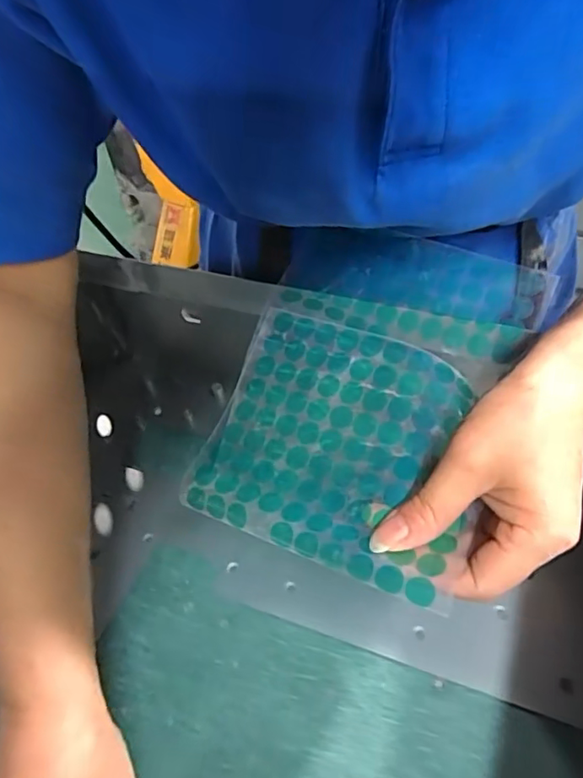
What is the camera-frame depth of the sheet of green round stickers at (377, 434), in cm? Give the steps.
Opposite edges: (528, 221), (397, 596)
Real size parallel to the image plane ≈ 20.0 cm
Size in pixels = √((528 − 397)² + (596 − 221)²) = 397 px
Focal length ≈ 550 px
Depth = focal length × real size / size in pixels = 550 × 20.0 / 397 = 27.7 cm
